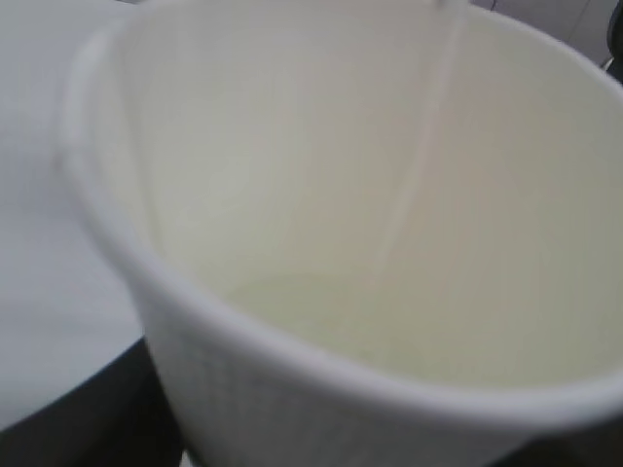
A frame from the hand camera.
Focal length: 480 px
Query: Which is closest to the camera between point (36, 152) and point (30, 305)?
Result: Point (30, 305) sits closer.
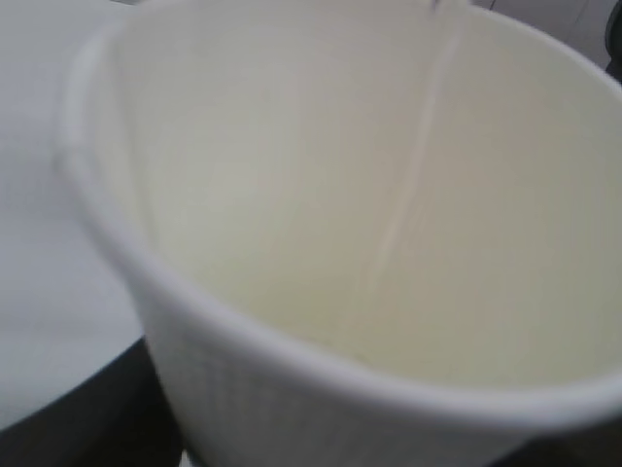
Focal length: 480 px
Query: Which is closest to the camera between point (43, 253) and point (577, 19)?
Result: Point (43, 253) sits closer.
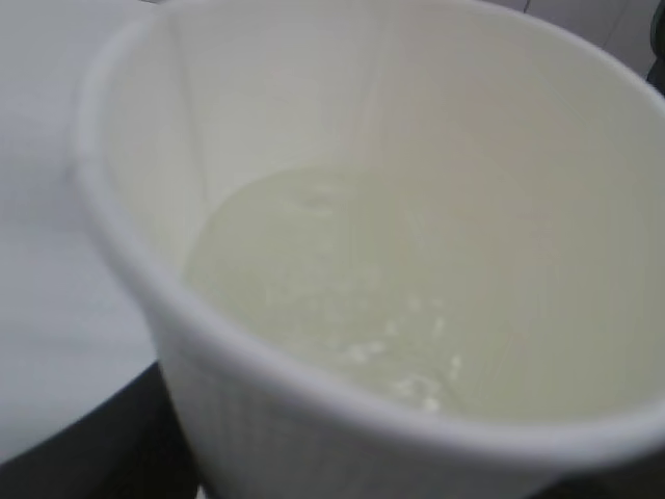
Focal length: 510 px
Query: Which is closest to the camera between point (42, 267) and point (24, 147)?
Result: Point (42, 267) sits closer.
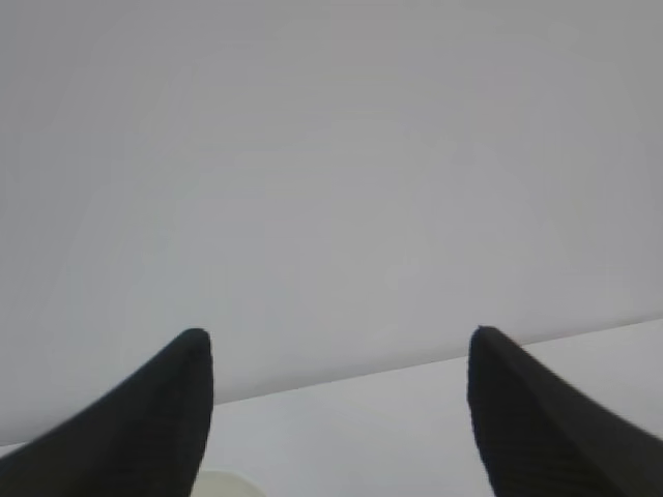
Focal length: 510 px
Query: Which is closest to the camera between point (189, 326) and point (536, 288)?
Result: Point (189, 326) sits closer.
